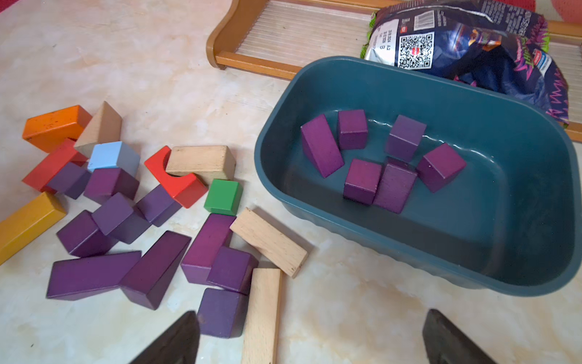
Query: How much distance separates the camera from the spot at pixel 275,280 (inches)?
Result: 8.2in
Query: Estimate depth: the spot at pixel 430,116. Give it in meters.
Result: 0.249m
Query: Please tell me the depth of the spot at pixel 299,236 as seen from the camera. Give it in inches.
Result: 9.4in
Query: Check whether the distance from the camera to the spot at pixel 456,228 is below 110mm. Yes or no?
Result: no
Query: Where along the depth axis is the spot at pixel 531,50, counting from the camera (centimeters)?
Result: 22.4cm
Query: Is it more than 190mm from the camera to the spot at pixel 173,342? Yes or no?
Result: no
